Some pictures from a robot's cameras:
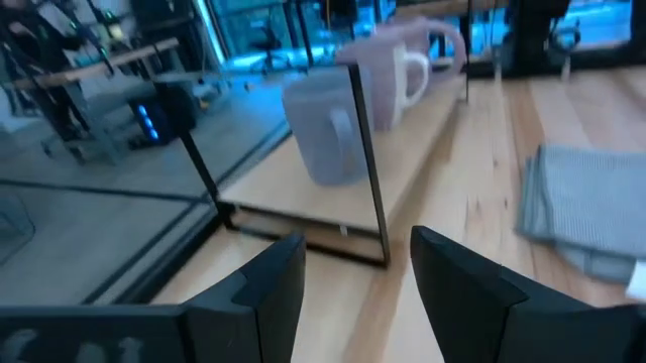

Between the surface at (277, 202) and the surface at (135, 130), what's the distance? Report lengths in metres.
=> approx 3.29 m
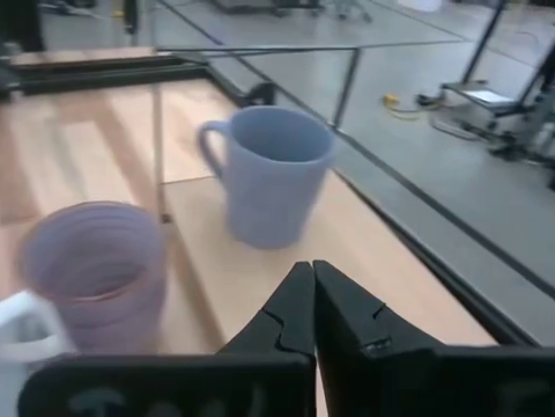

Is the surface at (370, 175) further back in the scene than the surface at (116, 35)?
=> nope
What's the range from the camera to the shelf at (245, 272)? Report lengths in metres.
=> Somewhere near 0.30 m.
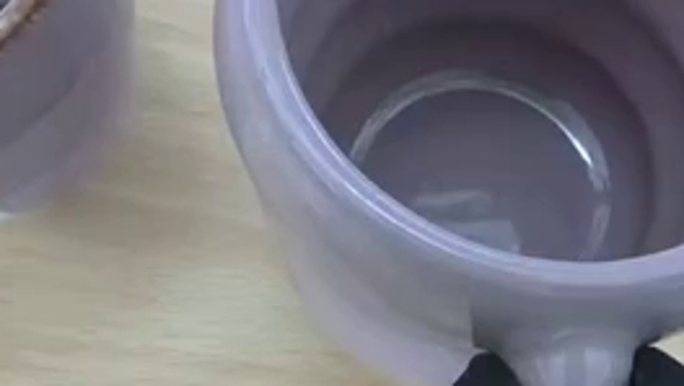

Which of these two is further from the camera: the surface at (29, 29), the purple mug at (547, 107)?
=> The purple mug at (547, 107), by depth.
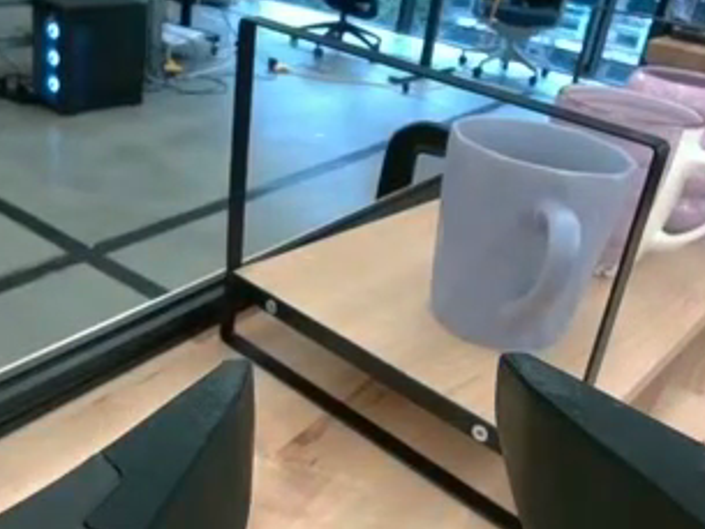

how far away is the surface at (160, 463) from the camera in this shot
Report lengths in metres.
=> It's 0.07 m away.
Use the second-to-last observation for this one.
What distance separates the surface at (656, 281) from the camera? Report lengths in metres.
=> Somewhere near 0.09 m.
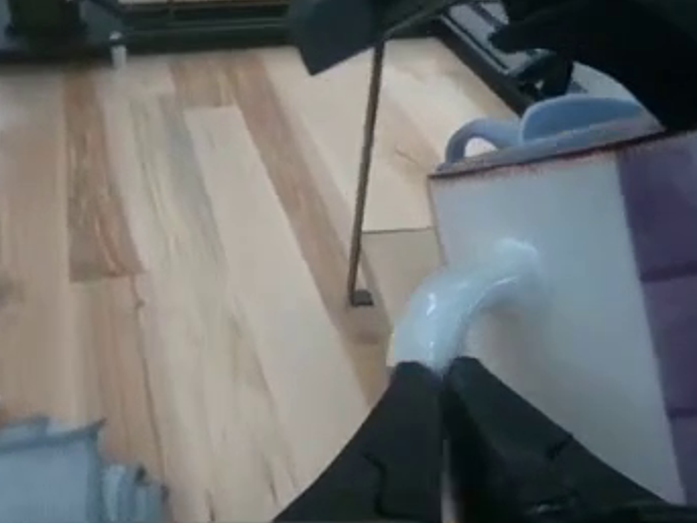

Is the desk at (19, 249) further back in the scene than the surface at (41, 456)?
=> yep
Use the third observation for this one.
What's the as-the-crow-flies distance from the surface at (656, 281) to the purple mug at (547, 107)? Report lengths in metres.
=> They're about 0.09 m apart.
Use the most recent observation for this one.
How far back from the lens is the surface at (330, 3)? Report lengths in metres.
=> It's roughly 0.15 m from the lens.
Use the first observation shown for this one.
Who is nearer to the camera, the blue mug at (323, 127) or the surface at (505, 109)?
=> The blue mug at (323, 127) is nearer.
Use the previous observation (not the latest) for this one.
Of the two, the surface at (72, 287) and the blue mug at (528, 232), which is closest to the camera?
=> the blue mug at (528, 232)
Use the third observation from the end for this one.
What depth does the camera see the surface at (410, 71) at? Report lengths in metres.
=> I'd say 0.17 m.
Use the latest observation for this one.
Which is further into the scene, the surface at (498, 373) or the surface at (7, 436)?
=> Probably the surface at (7, 436).
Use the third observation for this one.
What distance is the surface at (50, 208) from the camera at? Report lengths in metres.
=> 0.22 m or so.
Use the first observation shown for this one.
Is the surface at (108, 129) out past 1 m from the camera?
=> yep
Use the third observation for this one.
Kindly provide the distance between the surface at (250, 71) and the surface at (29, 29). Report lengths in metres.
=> That's roughly 0.04 m.
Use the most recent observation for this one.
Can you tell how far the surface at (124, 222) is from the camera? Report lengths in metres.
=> The surface at (124, 222) sits about 0.41 m away.
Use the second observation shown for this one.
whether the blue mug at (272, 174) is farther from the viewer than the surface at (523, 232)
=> nope
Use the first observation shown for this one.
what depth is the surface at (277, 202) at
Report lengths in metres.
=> Around 0.33 m.
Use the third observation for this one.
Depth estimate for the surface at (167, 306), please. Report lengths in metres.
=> 0.21 m or so.
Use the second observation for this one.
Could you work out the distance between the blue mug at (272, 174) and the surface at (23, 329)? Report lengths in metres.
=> Around 0.22 m.
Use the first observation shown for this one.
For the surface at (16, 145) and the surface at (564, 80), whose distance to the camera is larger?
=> The surface at (16, 145) is more distant.
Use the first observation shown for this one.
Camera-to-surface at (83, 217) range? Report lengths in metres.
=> Depth: 2.23 m.
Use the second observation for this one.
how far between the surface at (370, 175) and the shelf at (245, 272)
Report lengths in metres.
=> It comes to 1.93 m.
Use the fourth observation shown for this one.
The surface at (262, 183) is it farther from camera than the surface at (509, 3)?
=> nope
